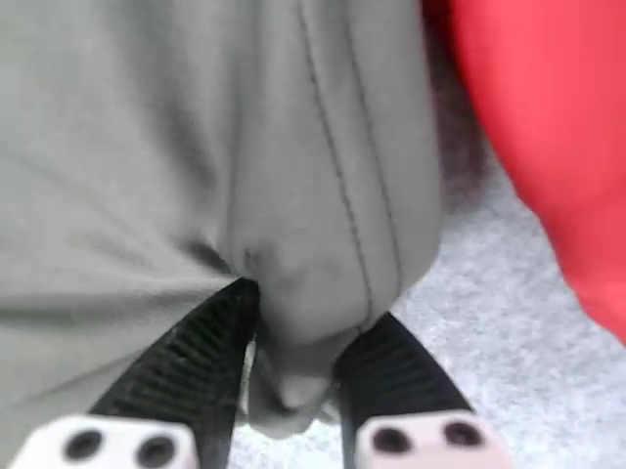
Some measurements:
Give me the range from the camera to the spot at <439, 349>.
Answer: 13.6 cm, roughly.
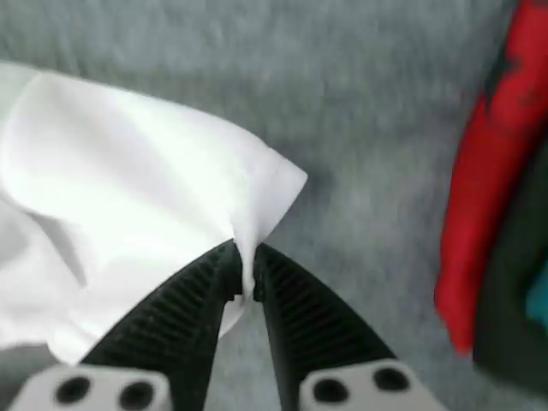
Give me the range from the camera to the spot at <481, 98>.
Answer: 13.6 cm, roughly.
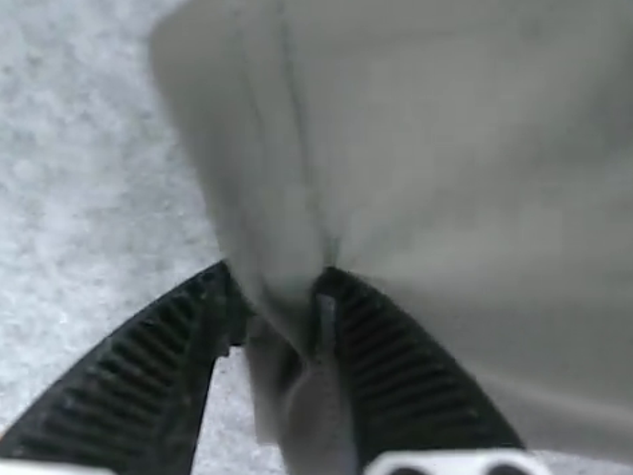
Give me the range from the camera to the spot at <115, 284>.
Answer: 13.0 cm, roughly.
